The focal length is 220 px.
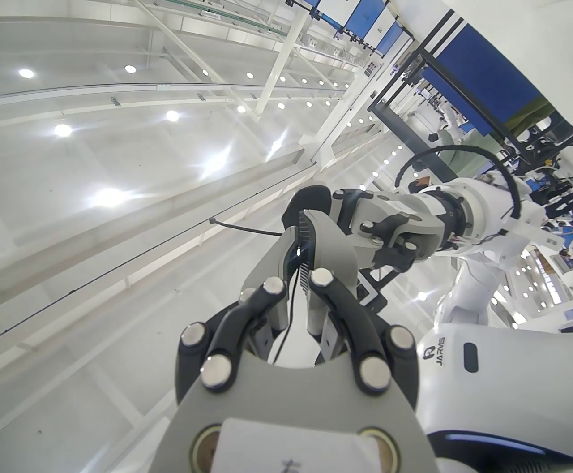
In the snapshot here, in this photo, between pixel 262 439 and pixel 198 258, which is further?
pixel 198 258

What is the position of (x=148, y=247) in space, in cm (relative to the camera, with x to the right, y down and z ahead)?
(-250.3, 42.0, 354.0)

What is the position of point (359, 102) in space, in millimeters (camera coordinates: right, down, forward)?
(1569, -2850, 4992)

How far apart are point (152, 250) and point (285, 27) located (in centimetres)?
557.9

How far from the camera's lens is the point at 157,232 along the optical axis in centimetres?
372.6

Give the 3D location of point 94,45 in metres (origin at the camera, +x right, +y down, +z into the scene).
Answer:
(-3.292, -2.926, 3.037)

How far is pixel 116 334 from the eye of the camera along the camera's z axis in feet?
10.148

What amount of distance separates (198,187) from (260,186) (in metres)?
1.427

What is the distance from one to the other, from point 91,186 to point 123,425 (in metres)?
3.512

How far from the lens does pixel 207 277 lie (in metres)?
4.010

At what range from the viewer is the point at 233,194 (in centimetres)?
462.3

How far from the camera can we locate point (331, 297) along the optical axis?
79mm

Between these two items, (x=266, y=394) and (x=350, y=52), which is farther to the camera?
(x=350, y=52)

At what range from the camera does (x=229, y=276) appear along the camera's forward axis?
4.158 metres

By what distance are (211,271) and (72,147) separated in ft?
9.628

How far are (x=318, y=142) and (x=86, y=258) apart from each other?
5304 mm

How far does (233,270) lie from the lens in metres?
4.235

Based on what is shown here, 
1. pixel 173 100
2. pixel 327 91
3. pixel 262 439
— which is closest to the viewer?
pixel 262 439

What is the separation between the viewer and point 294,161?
554.1cm

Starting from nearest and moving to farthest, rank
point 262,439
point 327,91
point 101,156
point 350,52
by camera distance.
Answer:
point 262,439 → point 101,156 → point 350,52 → point 327,91

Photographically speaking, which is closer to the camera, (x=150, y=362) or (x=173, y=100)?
(x=150, y=362)

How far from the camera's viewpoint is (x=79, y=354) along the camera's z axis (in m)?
2.771

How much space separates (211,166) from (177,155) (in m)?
0.614
